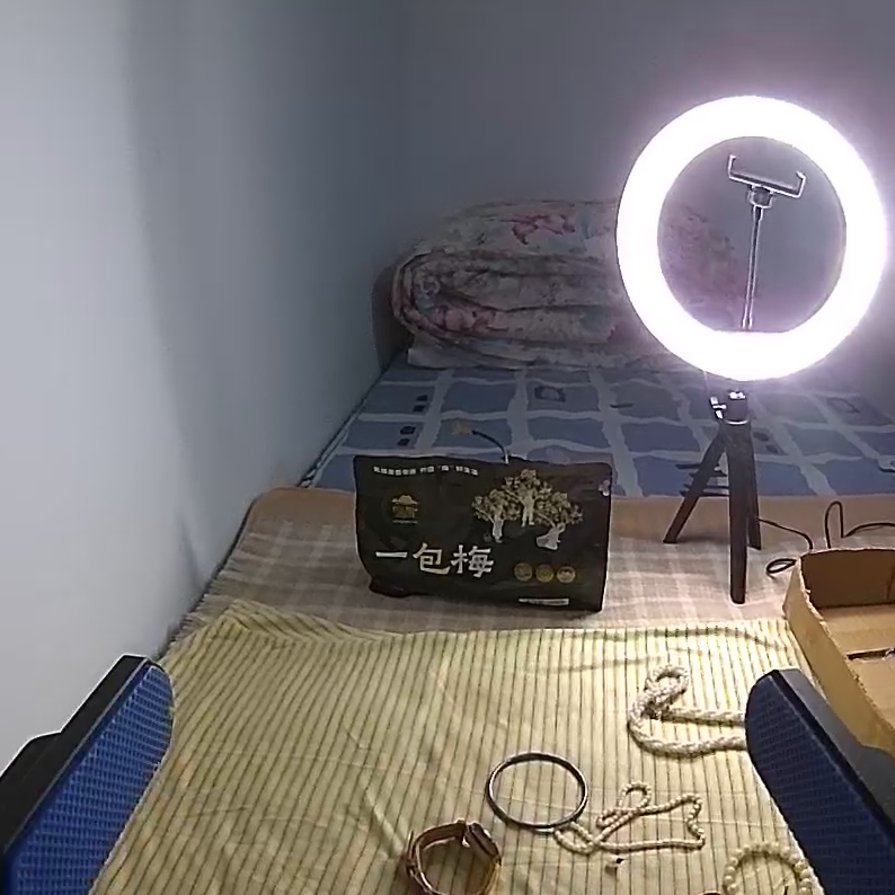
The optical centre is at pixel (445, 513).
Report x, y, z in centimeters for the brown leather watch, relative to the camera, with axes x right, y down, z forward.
(0.0, 25.6, 40.1)
